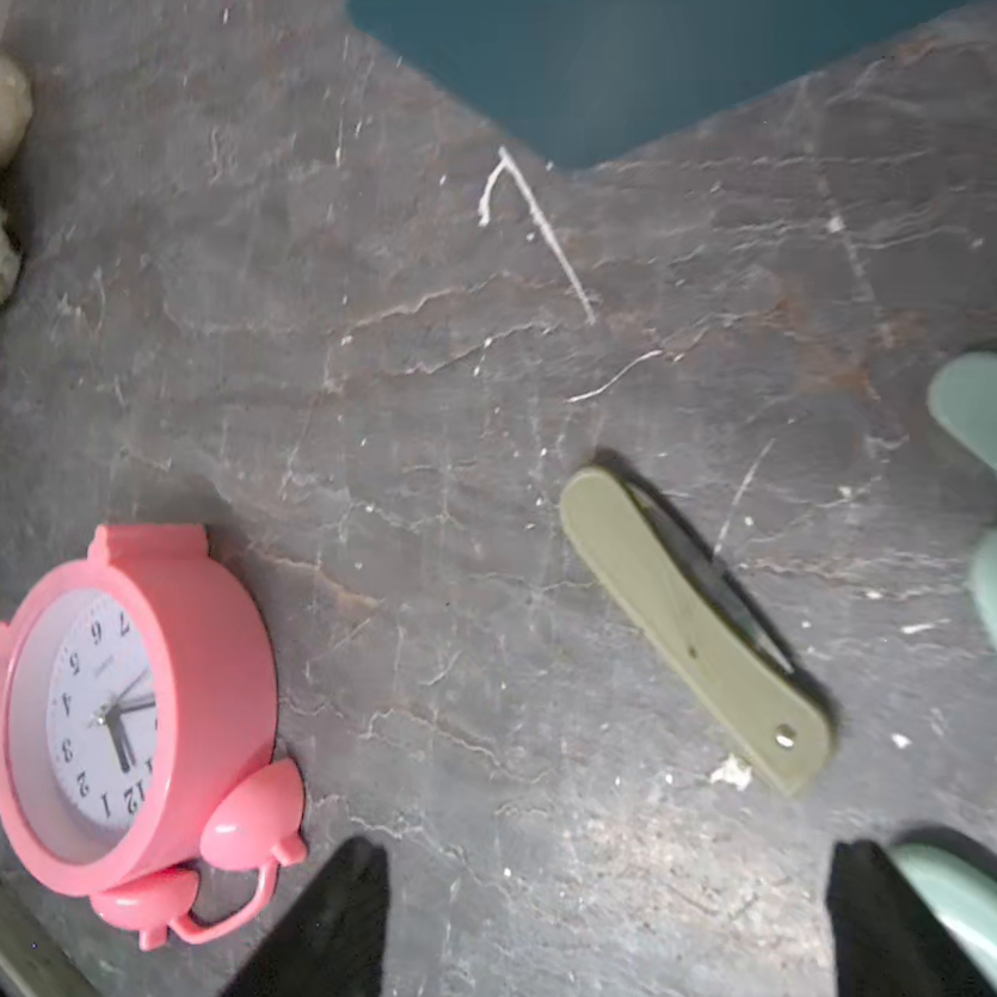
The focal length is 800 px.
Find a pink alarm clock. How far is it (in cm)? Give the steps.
Pixel: (139, 780)
Endpoints: (92, 543), (183, 940)
Apparent span = √((183 - 92)² + (940 - 543)²) = 407 px
True span ≈ 13.7 cm
Depth = focal length · true span / apparent span = 800 · 13.7 / 407 = 26.9 cm
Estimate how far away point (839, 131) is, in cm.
22.3
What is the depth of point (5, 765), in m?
0.29
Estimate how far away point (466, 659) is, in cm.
25.6
